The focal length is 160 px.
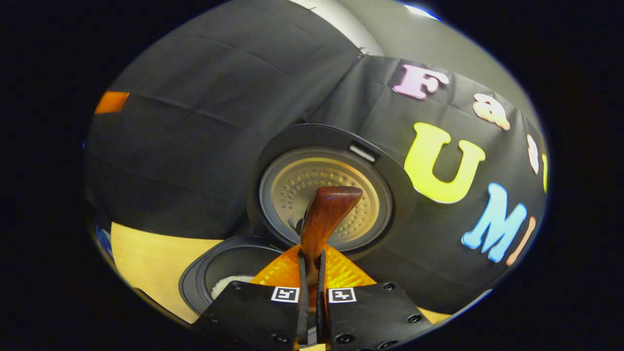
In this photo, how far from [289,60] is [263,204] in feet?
2.755

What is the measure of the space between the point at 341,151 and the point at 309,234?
0.093 meters

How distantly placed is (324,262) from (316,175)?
10.7 centimetres

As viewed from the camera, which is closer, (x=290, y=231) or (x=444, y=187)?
(x=290, y=231)

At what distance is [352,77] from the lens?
0.790m

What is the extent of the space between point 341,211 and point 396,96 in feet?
2.799

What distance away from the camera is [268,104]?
0.662 metres

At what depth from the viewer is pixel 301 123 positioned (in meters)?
0.825

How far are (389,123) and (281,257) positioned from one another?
73.6cm

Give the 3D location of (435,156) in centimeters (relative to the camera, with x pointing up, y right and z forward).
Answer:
(10.0, 48.8, 48.5)

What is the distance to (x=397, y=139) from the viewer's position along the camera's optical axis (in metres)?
0.597

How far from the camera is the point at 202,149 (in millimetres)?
546

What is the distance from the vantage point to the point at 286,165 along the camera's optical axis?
0.177 m

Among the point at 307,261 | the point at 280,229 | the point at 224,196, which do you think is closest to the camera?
the point at 307,261

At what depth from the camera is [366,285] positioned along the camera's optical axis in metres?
0.063

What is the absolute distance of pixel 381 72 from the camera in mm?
706

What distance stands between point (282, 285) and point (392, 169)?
0.147 metres

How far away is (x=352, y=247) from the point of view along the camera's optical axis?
0.186 metres

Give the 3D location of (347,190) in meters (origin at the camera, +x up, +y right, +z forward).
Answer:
(-0.009, 0.022, 0.100)

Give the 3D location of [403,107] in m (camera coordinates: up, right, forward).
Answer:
(0.400, 0.443, 0.605)

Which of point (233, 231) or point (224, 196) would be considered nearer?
point (224, 196)

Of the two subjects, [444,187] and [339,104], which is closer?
[444,187]

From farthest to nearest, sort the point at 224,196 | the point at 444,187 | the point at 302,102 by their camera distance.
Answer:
the point at 302,102
the point at 224,196
the point at 444,187
